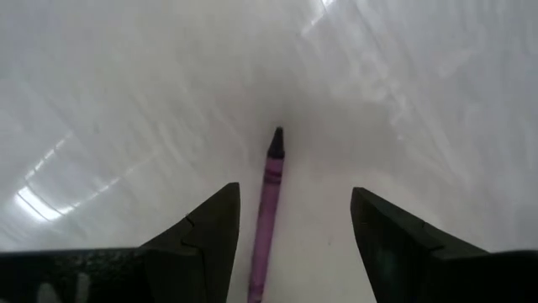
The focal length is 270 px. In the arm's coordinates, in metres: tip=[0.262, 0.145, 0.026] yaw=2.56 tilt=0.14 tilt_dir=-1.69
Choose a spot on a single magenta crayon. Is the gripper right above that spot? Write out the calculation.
Single magenta crayon: pixel (267, 202)
Where the gripper would land: (297, 184)
Error right in the image: about -0.013 m
Error up in the image: about -0.009 m
Image right, in the arm's axes = (cos(yaw), sin(yaw)) = (cos(2.56), sin(2.56)) = (-0.836, 0.549)
Image up, in the arm's axes = (-sin(yaw), cos(yaw)) = (-0.549, -0.836)
Move = error right * image right + error up * image up = -0.013 * (-0.836, 0.549) + (-0.009) * (-0.549, -0.836) = (0.016, 0.000) m
Goal = tip + move = (0.262, 0.145) + (0.016, 0.000) = (0.278, 0.145) m
Distance to move = sqrt(0.016^2 + 0.000^2) = 0.016 m
Lined up (within 0.02 m)? 0.016 < 0.02, so yes
